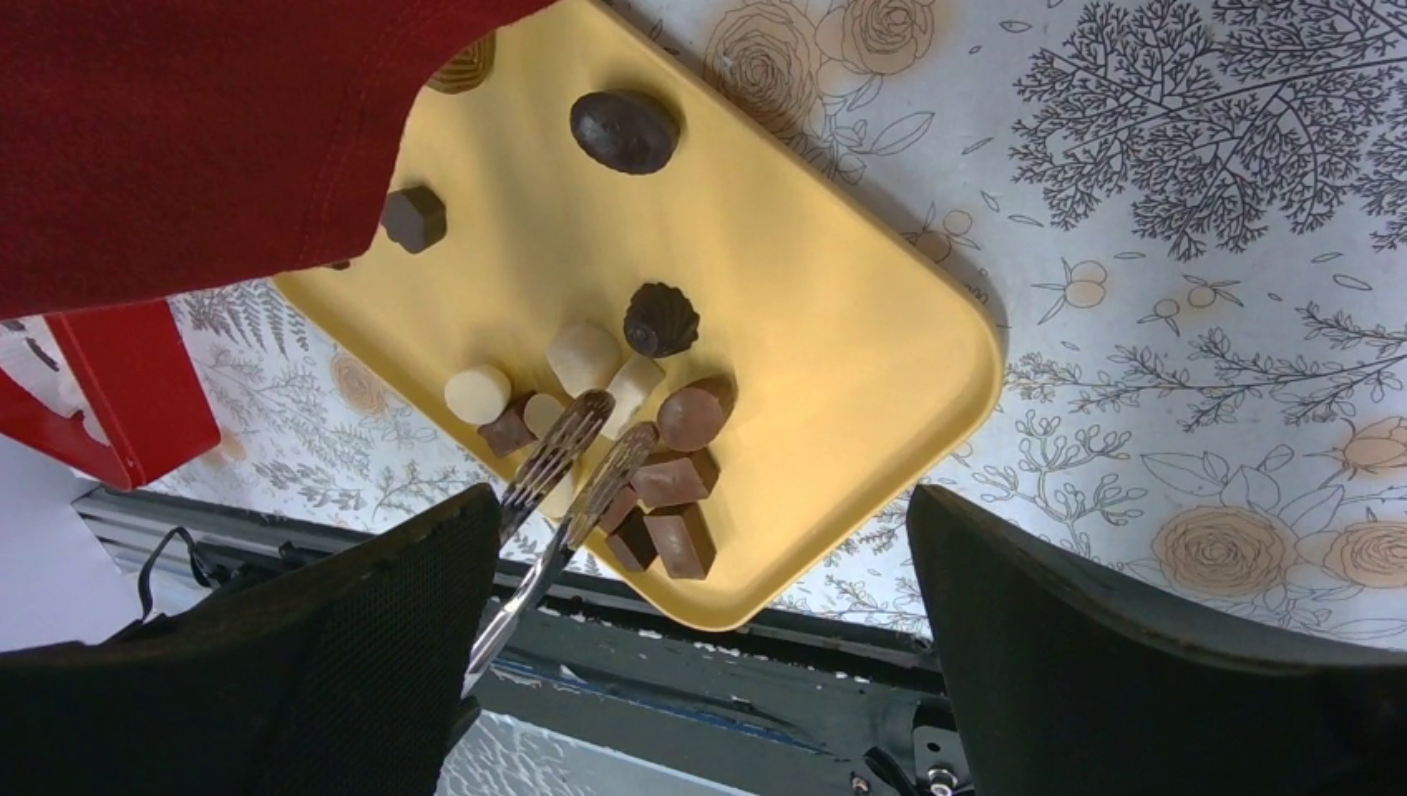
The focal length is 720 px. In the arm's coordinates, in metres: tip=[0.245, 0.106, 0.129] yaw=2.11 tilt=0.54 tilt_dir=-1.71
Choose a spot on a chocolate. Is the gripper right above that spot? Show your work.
Chocolate: pixel (623, 123)
Going straight down, the gripper lands at: (862, 288)
Error right in the picture ~ -0.077 m
Error up in the picture ~ 0.052 m
Picture right, in the arm's axes = (cos(yaw), sin(yaw)) = (cos(2.11), sin(2.11)) = (-0.513, 0.858)
Picture up, in the arm's axes = (-sin(yaw), cos(yaw)) = (-0.858, -0.513)
Move = error right * picture right + error up * picture up = -0.077 * (-0.513, 0.858) + 0.052 * (-0.858, -0.513) = (-0.005, -0.093) m
Goal = tip + move = (0.245, 0.106) + (-0.005, -0.093) = (0.240, 0.013) m
Distance to move = sqrt((-0.005)**2 + (-0.093)**2) = 0.093 m
Lined up (within 0.02 m)? 0.093 >= 0.02, so no
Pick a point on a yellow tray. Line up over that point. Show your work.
Yellow tray: pixel (847, 335)
Going straight down, the gripper lands at: (862, 288)
Error right in the picture ~ -0.004 m
Error up in the picture ~ -0.019 m
Picture right, in the arm's axes = (cos(yaw), sin(yaw)) = (cos(2.11), sin(2.11)) = (-0.513, 0.858)
Picture up, in the arm's axes = (-sin(yaw), cos(yaw)) = (-0.858, -0.513)
Move = error right * picture right + error up * picture up = -0.004 * (-0.513, 0.858) + (-0.019) * (-0.858, -0.513) = (0.018, 0.006) m
Goal = tip + move = (0.245, 0.106) + (0.018, 0.006) = (0.263, 0.112) m
Distance to move = sqrt(0.018**2 + 0.006**2) = 0.019 m
Lined up before moving (within 0.02 m)? 0.019 < 0.02, so yes
